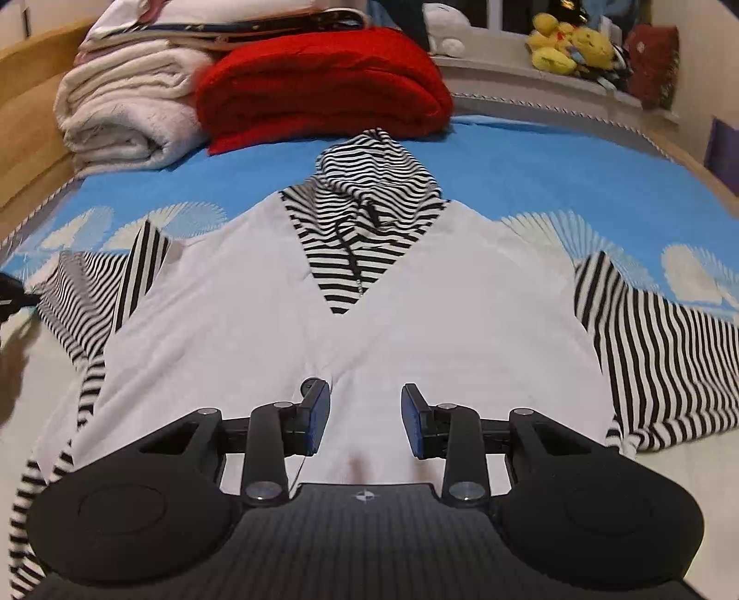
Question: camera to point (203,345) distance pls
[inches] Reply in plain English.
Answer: It's roughly 12.0 in from the lens.

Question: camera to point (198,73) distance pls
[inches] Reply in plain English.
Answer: It's roughly 24.3 in from the lens.

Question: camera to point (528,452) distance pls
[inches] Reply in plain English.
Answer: It's roughly 2.7 in from the lens.

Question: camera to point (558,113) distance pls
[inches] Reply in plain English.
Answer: It's roughly 34.9 in from the lens.

